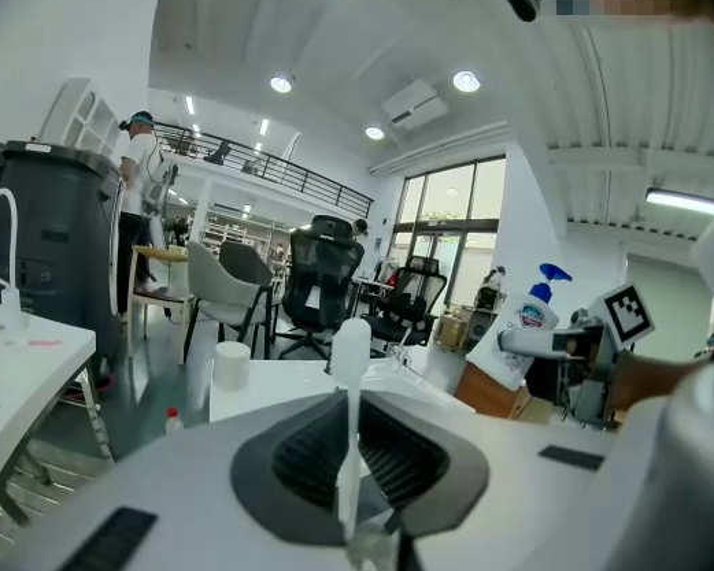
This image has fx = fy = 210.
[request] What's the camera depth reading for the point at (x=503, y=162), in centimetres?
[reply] 393
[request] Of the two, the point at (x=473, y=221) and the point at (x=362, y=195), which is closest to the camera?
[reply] point at (x=473, y=221)
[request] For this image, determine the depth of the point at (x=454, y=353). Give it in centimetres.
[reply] 311
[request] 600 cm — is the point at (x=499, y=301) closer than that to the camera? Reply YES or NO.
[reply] YES
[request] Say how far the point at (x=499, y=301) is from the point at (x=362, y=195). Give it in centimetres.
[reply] 545
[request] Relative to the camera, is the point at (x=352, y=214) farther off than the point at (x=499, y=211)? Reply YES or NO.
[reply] YES
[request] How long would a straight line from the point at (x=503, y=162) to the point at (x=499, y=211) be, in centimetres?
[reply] 135
